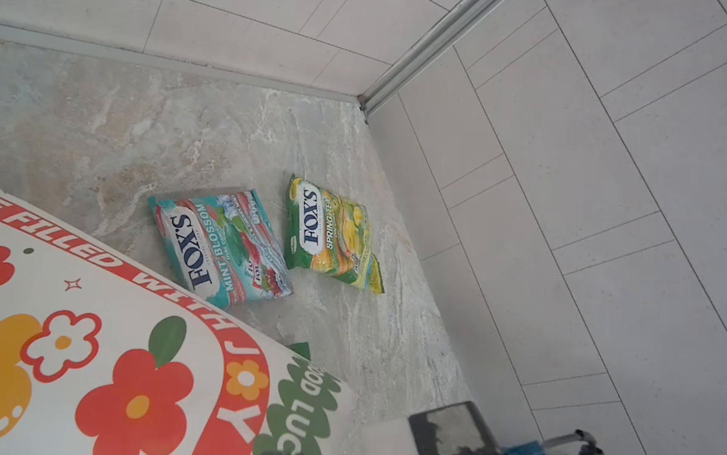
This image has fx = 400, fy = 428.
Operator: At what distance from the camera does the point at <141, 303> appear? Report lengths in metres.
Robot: 0.193
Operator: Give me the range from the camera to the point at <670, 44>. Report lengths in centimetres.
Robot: 59.4
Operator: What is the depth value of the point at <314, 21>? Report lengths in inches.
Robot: 23.8
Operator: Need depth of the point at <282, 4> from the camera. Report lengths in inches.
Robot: 21.6
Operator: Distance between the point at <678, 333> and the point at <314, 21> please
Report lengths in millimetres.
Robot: 621
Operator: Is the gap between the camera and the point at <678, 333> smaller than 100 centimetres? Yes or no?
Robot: Yes.
